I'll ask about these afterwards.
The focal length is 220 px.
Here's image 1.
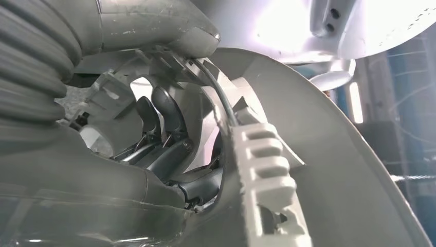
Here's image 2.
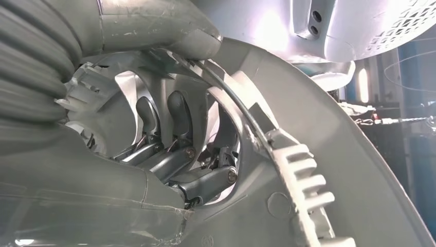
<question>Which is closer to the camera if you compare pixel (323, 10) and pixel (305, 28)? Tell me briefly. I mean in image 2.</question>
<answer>Going with pixel (323, 10).</answer>
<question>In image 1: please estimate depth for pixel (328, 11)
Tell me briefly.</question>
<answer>Roughly 14.5 cm.</answer>
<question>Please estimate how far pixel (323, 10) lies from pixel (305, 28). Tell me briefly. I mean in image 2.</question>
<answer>About 2.1 cm, straight-line.</answer>
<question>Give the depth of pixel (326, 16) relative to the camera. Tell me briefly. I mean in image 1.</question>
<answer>14.9 cm.</answer>
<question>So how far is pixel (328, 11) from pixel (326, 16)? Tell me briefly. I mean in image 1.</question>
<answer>Somewhere around 0.5 cm.</answer>
